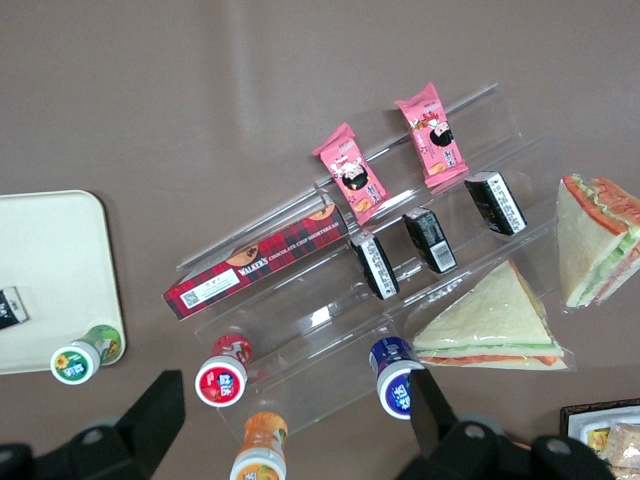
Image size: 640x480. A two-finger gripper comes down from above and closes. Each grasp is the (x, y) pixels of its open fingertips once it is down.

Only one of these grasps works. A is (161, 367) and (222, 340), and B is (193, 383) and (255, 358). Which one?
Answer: B

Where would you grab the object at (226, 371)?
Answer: [[196, 359], [255, 386]]

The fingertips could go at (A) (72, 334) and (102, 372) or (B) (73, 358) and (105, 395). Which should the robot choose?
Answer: A

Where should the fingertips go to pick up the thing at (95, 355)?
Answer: [[67, 334], [105, 373]]

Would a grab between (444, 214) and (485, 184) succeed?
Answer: No

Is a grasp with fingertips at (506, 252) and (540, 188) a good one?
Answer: No

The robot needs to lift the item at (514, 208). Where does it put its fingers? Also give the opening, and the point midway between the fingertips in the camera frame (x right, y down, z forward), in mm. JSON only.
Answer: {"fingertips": [[470, 210], [514, 192]], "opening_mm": 57, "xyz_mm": [203, -47, 464]}

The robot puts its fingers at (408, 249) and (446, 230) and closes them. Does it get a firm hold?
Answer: Yes

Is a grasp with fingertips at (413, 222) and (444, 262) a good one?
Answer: No

